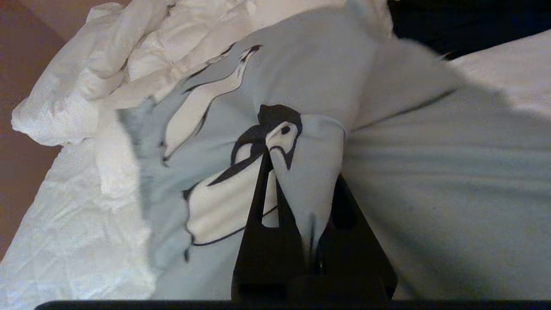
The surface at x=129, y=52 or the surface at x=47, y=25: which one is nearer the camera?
the surface at x=129, y=52
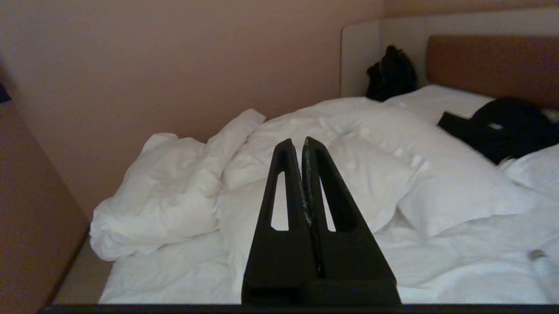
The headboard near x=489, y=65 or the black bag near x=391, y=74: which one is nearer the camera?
the headboard
